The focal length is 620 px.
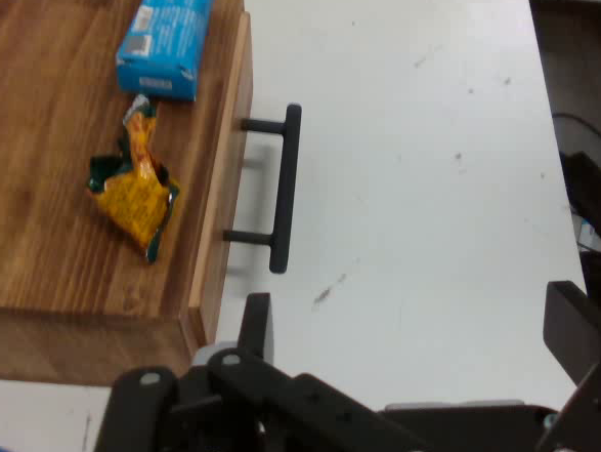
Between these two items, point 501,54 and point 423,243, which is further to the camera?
point 501,54

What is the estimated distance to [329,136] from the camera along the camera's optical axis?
65.5cm

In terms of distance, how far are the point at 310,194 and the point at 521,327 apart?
0.753ft

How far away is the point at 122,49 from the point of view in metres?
0.460

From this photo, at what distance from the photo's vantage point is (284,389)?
0.117 metres

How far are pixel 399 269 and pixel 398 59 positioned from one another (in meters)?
0.282

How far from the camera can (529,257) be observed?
57.8 centimetres

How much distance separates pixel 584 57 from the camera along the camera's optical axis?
2057 mm

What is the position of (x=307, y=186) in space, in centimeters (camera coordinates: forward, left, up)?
(61.8, -0.7, 4.0)

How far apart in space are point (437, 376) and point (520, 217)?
19.0 centimetres

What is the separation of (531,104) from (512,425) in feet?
2.116

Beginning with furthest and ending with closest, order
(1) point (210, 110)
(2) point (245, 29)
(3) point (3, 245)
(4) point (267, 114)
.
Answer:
1. (4) point (267, 114)
2. (2) point (245, 29)
3. (1) point (210, 110)
4. (3) point (3, 245)

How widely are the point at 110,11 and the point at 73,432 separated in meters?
0.350

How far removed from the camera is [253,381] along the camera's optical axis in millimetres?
124

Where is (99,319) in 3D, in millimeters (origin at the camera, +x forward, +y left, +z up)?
(392, 126, -59)

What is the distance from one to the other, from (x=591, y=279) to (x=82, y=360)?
89.8 cm

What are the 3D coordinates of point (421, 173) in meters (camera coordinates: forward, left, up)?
(0.633, -0.123, 0.053)

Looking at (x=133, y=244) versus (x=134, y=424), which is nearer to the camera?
(x=134, y=424)

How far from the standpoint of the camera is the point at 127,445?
4.17 inches

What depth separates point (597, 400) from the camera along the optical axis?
10.8 cm

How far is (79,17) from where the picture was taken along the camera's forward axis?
0.539m

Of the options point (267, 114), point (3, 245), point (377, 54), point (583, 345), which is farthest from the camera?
point (377, 54)

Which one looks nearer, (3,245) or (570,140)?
(3,245)
